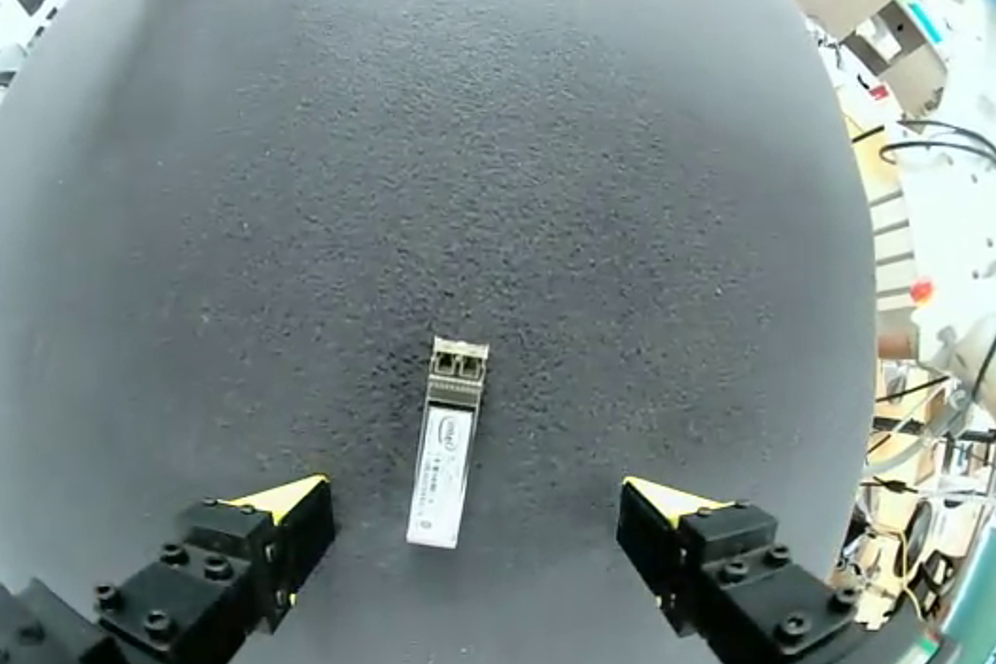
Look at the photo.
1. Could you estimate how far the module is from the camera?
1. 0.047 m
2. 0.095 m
2
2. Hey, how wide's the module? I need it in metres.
0.013 m
